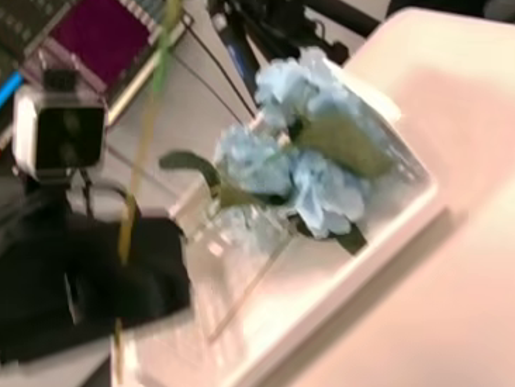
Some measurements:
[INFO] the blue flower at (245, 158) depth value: 61.9 cm
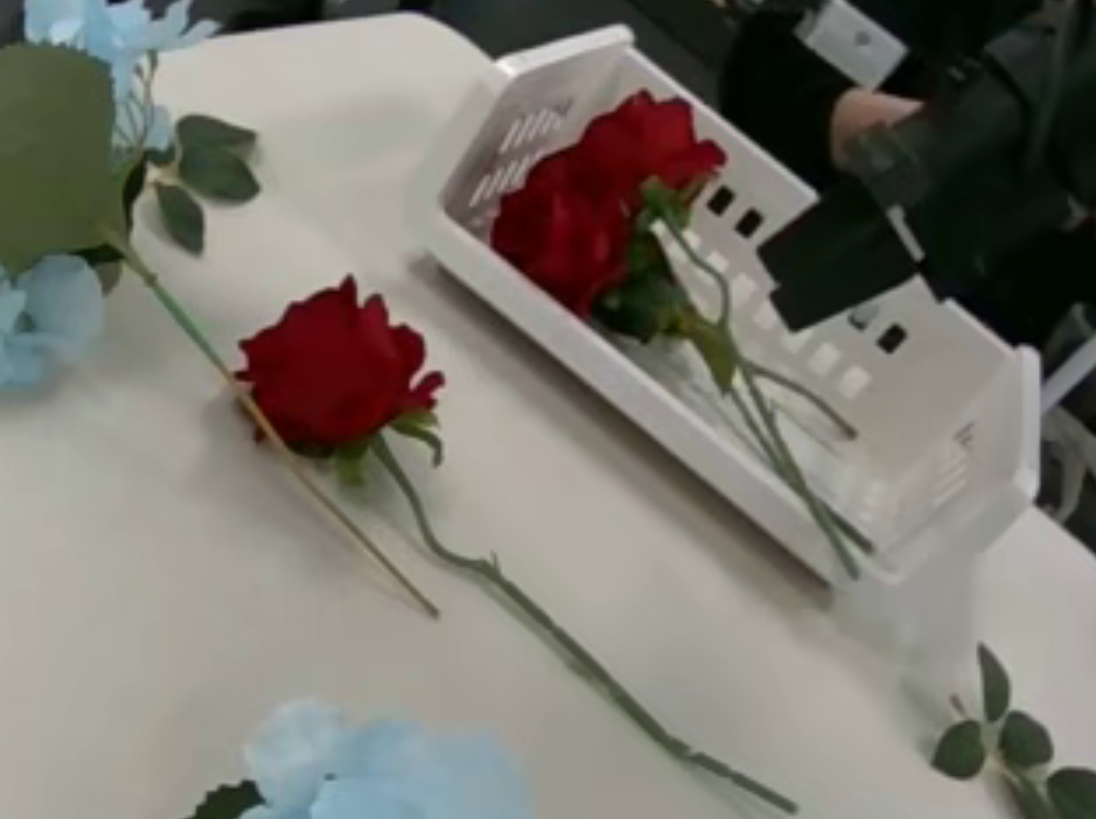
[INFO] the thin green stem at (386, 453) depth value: 63.2 cm
